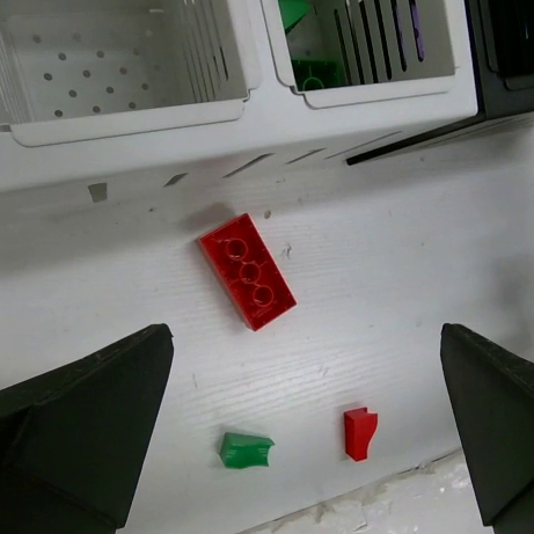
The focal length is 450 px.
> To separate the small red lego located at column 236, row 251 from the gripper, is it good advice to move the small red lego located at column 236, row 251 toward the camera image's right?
no
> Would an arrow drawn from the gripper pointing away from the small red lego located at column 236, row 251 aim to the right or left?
right
